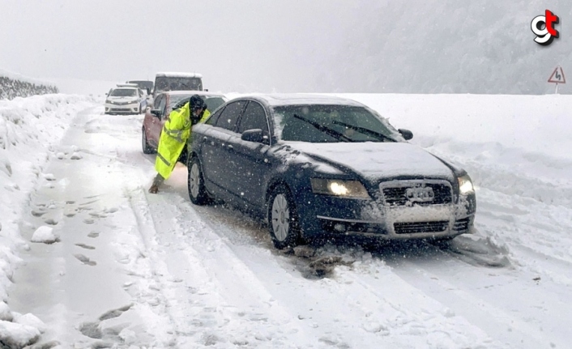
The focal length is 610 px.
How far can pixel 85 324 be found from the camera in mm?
4117

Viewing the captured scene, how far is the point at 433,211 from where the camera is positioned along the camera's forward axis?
5.49m

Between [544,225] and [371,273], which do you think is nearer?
[371,273]

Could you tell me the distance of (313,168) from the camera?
18.7ft

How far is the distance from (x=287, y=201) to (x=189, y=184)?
123 inches

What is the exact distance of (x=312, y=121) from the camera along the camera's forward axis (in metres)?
6.77

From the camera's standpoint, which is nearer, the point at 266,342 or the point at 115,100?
the point at 266,342

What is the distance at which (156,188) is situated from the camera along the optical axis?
9078 mm

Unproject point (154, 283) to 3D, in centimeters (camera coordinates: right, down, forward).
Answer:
(-105, 88, 486)

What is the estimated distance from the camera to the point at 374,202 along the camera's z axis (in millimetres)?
5395

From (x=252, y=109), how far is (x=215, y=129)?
974 millimetres

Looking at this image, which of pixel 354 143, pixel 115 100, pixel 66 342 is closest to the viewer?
pixel 66 342

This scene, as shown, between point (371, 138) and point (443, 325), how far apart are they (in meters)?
3.00

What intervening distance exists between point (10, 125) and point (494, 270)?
1007cm

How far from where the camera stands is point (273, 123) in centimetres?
672

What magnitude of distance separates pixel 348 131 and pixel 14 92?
28560 mm

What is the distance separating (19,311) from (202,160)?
4239mm

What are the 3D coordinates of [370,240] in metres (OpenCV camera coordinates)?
(0.77, 0.60, 5.52)

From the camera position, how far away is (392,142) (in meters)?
6.75

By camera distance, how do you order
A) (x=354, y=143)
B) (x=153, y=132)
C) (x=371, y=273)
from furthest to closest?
(x=153, y=132) > (x=354, y=143) > (x=371, y=273)

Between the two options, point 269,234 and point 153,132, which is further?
point 153,132

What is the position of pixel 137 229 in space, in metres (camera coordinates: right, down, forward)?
(-1.63, 0.60, 6.64)

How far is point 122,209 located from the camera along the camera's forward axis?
25.2 ft
